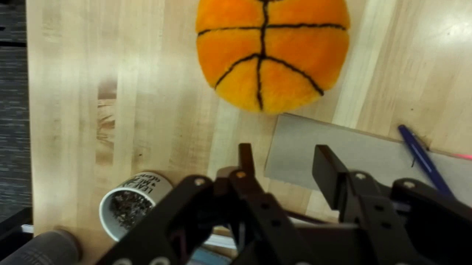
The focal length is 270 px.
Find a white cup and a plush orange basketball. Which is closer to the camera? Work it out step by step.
White cup: pixel (146, 183), depth ≈ 32.7 cm
Plush orange basketball: pixel (273, 42), depth ≈ 19.8 cm
Comparison: 19.8 < 32.7
Closer: plush orange basketball
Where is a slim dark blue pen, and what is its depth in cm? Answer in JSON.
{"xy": [415, 147], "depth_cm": 28.0}
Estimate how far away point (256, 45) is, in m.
0.20
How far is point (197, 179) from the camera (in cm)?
11.7
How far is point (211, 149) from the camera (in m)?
0.34
